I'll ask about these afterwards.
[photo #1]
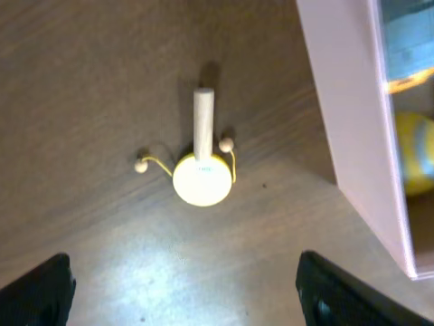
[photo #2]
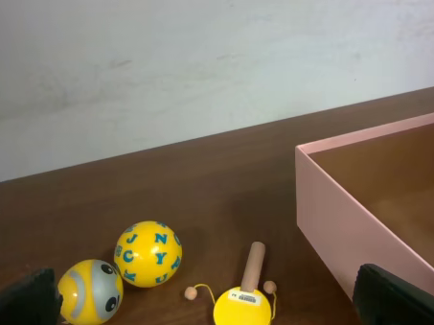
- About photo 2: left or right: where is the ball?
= left
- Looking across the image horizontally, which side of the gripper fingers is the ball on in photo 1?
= right
